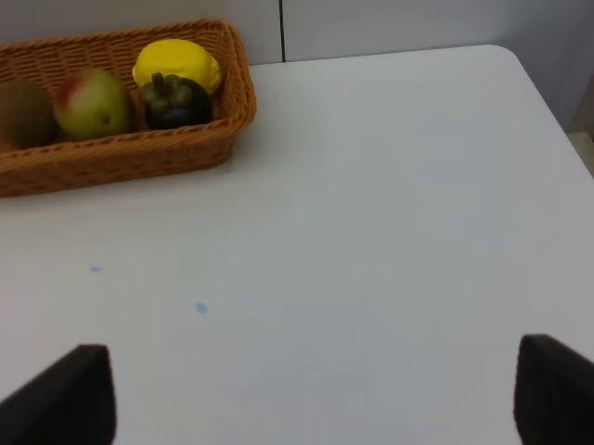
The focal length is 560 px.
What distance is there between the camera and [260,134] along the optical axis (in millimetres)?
574

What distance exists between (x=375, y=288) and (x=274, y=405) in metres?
0.123

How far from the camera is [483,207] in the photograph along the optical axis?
0.498m

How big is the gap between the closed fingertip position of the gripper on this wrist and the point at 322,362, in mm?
292

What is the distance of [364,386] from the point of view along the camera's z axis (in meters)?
0.390

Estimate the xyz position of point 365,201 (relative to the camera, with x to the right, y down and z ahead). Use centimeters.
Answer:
(6.2, -2.2, 50.7)

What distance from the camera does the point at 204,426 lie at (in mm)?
376

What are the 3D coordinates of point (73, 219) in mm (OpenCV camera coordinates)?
(-200, -6, 505)

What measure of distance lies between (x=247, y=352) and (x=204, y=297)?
62mm

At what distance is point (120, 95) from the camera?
53.7 cm

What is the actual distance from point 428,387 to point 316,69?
39.7cm

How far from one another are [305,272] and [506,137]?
257 mm

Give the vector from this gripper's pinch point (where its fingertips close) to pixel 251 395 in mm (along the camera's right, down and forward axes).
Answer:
(-36, 87, 270)

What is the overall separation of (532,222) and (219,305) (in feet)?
0.903

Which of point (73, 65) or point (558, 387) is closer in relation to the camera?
point (558, 387)

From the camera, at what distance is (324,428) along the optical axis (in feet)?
1.221

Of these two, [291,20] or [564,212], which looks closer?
[564,212]

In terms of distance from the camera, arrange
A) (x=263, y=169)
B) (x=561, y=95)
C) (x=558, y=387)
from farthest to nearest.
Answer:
(x=561, y=95)
(x=263, y=169)
(x=558, y=387)

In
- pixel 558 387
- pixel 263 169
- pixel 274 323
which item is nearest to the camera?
pixel 558 387

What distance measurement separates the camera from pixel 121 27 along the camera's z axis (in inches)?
24.80

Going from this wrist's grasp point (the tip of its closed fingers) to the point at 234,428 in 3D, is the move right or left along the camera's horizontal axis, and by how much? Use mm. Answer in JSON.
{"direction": "left", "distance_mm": 46}

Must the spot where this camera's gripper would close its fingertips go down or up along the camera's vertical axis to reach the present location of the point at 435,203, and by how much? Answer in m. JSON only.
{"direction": "up", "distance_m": 0.051}

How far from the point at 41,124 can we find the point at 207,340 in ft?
0.903

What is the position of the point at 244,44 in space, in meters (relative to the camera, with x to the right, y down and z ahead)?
(-0.061, -0.212, 0.654)

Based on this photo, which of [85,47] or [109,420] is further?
[85,47]

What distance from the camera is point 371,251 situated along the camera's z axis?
18.45 inches

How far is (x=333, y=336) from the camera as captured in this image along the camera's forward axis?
417 mm
